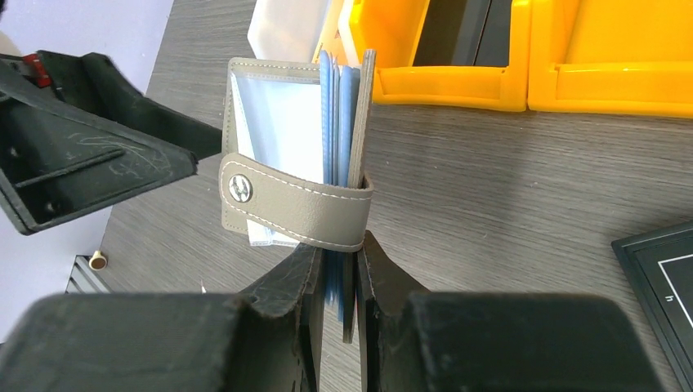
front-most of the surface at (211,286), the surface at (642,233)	surface at (642,233)
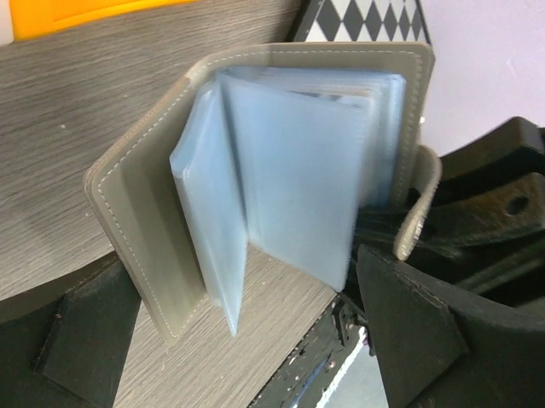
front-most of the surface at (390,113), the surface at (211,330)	surface at (390,113)
